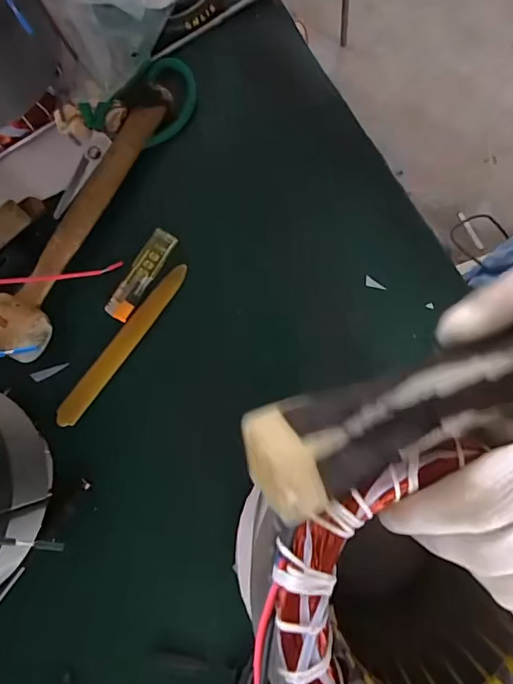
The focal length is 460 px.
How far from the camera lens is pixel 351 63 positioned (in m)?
1.33

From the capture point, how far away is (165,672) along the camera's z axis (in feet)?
1.12

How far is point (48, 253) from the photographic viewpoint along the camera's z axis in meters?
0.37

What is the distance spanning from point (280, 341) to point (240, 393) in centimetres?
6.1

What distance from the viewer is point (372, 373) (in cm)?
40.3

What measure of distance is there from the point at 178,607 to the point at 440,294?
326mm

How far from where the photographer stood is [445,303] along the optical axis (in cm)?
38.7

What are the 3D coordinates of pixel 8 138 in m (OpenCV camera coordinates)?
(-0.230, -0.189, 0.409)

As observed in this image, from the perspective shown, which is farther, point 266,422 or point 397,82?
point 397,82

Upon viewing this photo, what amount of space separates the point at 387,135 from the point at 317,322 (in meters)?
1.00

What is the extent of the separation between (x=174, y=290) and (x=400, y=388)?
26.4 cm

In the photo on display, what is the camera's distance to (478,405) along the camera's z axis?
0.589ft

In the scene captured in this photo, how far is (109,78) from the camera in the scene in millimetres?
395

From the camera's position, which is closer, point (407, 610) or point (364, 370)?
point (407, 610)

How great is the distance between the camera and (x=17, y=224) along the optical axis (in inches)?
14.90

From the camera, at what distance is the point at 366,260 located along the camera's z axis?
391 millimetres

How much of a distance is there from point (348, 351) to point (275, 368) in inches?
2.66

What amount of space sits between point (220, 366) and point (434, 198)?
3.480 ft

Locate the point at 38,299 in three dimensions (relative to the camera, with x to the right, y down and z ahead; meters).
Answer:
(-0.179, -0.035, 0.370)

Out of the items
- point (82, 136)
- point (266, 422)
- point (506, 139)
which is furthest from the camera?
point (506, 139)

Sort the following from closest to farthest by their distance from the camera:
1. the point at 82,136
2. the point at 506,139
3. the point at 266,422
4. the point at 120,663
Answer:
the point at 266,422 < the point at 120,663 < the point at 82,136 < the point at 506,139

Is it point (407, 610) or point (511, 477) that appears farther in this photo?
point (407, 610)

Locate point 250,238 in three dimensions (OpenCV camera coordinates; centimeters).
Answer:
(-0.5, -8.9, 39.1)
